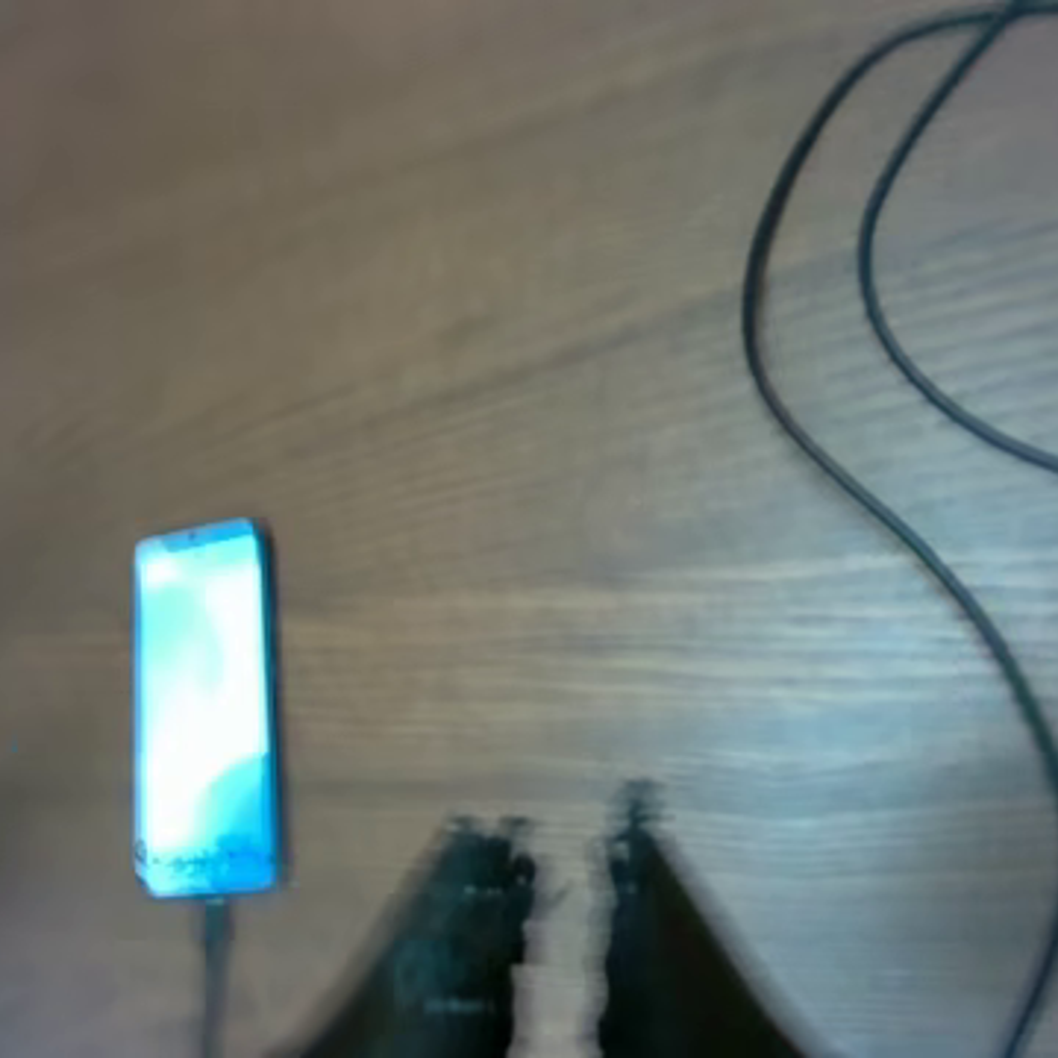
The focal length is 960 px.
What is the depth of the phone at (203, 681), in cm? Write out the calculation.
Real span ~ 16.5 cm
Endpoints: (201, 527), (207, 898)
Span in the image = sqrt((207 - 201)**2 + (898 - 527)**2) = 371 px
Depth = focal length * real span / span in the image = 960 * 16.5 / 371 = 42.7 cm
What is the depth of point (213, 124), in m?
0.507
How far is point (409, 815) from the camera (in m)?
0.391
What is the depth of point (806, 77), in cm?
38.8
